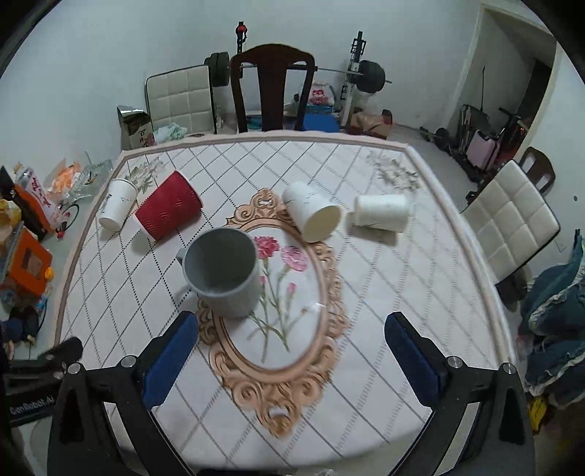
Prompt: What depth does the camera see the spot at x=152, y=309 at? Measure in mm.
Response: Depth: 287 mm.

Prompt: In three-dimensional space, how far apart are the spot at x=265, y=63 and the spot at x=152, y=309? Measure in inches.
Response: Close to 44.4 in.

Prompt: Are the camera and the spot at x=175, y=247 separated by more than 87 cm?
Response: No

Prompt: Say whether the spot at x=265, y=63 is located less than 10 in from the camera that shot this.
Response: No

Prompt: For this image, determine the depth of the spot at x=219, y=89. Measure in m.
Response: Somewhere near 1.644 m.

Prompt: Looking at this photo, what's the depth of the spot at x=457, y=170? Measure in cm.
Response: Roughly 198.8 cm from the viewpoint.

